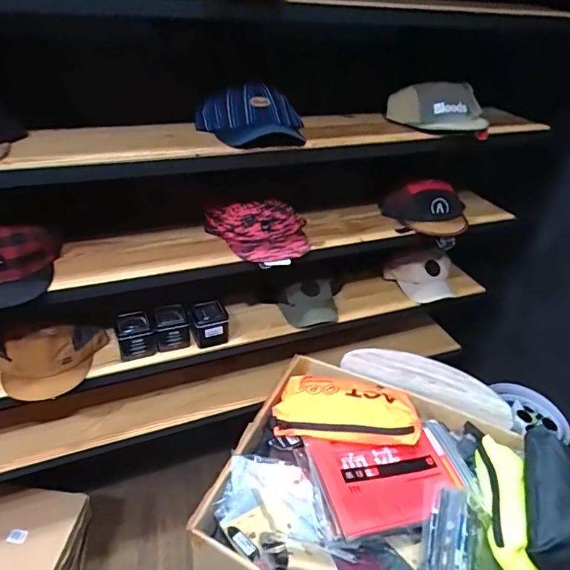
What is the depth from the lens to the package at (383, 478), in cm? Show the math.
Opposite edges: (319, 482), (461, 482)
Real size across the view ≈ 26.5 cm
Apparent size = 461 - 319 = 142 px
Focal length ≈ 450 px
Depth = focal length · real size / apparent size = 450 · 26.5 / 142 = 84.0 cm
